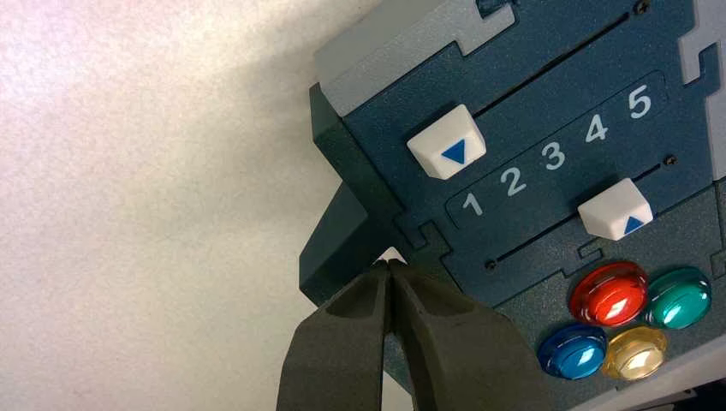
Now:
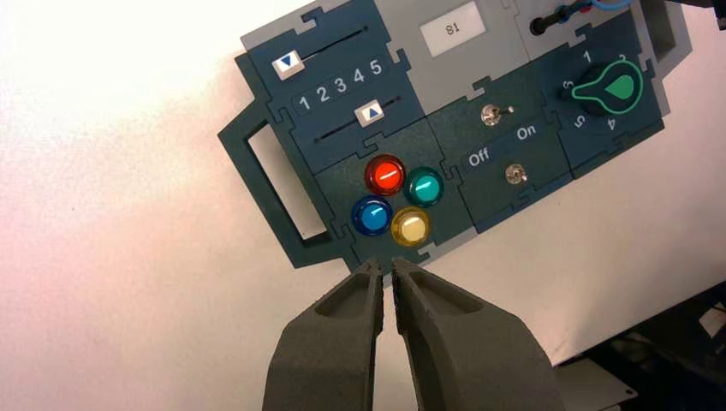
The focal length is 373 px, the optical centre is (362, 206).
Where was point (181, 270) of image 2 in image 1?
[195, 317]
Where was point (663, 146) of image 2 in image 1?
out of view
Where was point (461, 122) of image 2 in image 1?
out of view
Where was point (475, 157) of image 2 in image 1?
out of view
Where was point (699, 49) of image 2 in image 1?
out of view
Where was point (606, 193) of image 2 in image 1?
out of view
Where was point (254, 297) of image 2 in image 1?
hidden
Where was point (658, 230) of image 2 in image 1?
out of view
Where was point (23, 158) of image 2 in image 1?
out of view
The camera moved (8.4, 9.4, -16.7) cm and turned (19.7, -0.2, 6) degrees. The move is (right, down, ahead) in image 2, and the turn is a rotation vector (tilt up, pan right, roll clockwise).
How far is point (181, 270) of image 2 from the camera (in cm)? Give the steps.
In image 1: (195, 317)
Lens distortion: small
With the camera's turn undone = (195, 317) rotated by (-19.7, 0.2, -6) degrees = (186, 501)
Parallax in y = 501 − 270 = 231 px
Pixels from centre = 501 − 206 = 295 px
Depth = (focal length × move down − pixels from centre × move ahead) ÷ parallax = (373 × 9.4 − 295 × (-16.7)) ÷ 231 = (3506.2 − (-4926.5)) ÷ 231 = 8432.7 ÷ 231 = 36.5 cm
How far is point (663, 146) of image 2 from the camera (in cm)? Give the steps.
In image 1: out of view, so can't triangulate
Depth ≈ 42.7 cm
